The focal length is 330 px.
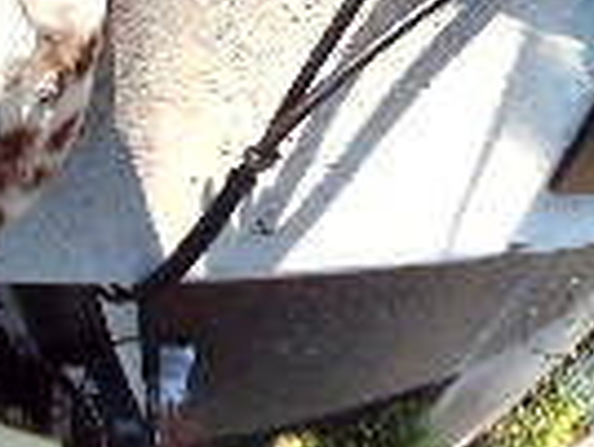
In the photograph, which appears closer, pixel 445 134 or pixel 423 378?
pixel 445 134

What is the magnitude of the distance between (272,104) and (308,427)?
1.91 meters

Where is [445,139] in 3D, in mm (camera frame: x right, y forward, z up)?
(72, 153, 43)

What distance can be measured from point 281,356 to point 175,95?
45.01 inches

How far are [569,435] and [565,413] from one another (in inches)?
24.09

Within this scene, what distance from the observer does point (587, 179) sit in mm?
185

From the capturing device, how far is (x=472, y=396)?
2.40 metres

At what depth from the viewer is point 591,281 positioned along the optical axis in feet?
5.53

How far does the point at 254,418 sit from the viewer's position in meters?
1.41

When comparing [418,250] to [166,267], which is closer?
[166,267]

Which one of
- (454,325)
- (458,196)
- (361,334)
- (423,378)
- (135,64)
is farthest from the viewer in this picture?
(423,378)

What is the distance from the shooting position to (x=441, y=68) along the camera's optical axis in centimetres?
12.7

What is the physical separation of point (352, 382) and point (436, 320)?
0.48 metres

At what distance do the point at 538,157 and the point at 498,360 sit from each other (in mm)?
2454

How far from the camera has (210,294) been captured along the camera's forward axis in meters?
0.89

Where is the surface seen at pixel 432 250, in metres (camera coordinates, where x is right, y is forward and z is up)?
(0.089, 0.213, -0.019)

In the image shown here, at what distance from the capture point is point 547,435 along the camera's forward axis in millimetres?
3297

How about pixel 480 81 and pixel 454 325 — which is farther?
pixel 454 325

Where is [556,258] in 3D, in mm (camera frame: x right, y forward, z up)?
(1238, 1292, -199)

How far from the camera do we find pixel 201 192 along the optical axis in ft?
0.47

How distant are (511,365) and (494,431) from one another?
3096mm

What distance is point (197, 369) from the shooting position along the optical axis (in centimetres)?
107.9

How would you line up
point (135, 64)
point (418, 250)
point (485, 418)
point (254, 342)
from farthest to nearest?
point (485, 418) > point (254, 342) > point (418, 250) > point (135, 64)
